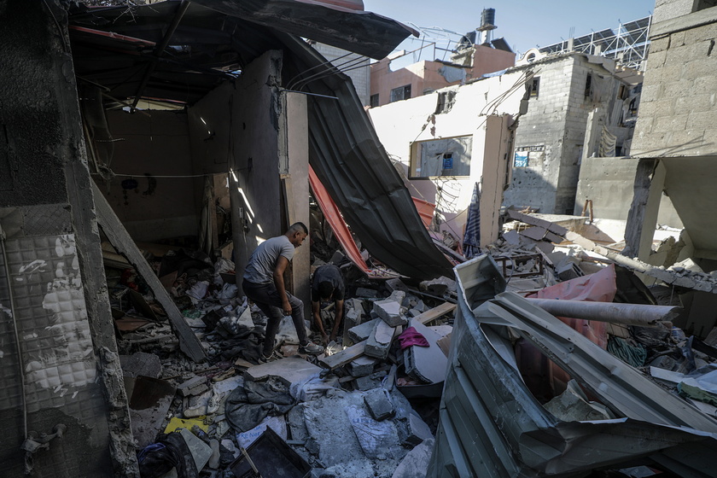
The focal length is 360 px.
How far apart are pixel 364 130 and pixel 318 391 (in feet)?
10.7

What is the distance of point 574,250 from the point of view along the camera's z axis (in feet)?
28.6

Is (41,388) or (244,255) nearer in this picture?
(41,388)

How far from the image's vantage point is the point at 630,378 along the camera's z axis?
1.54 m

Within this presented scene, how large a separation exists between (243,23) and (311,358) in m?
4.00

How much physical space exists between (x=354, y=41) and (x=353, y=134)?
59.1 inches

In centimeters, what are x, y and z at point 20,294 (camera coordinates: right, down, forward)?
(-186, 30, 196)

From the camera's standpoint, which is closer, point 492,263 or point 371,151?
point 492,263

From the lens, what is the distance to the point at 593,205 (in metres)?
13.9

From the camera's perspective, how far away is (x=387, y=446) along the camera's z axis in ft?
9.66

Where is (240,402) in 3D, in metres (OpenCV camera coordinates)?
(-1.14, 1.57, 3.42)

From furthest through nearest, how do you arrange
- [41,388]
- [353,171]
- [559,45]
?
[559,45]
[353,171]
[41,388]

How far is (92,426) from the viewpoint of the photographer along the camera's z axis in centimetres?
225

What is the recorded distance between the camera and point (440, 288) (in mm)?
5598

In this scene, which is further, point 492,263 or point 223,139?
point 223,139

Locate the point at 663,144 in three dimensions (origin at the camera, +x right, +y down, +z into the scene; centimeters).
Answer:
(454, -140, 529)

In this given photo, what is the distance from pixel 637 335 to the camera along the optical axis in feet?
13.3

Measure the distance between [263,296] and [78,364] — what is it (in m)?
2.09

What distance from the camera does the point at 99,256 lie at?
7.22 ft

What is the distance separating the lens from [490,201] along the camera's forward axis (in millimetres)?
9375

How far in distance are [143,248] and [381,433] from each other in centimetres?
669

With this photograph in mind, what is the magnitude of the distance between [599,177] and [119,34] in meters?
15.4

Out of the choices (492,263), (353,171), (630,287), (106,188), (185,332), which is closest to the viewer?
(492,263)
